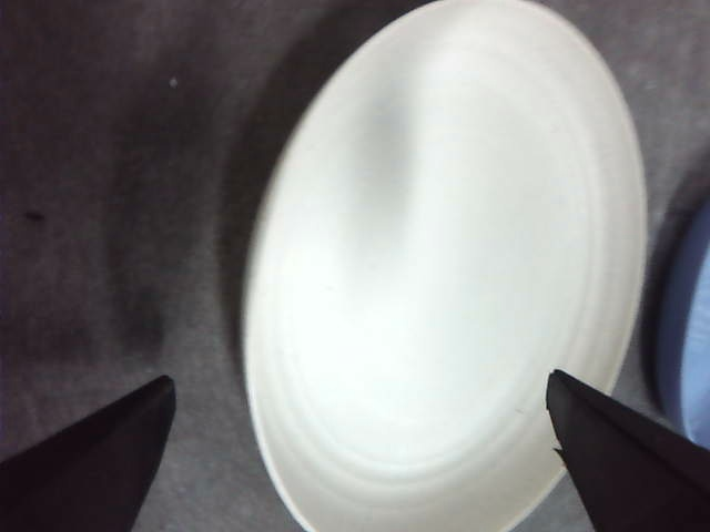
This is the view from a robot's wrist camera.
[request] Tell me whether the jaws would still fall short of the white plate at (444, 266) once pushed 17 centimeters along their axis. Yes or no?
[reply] No
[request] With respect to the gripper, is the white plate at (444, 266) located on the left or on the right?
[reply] right
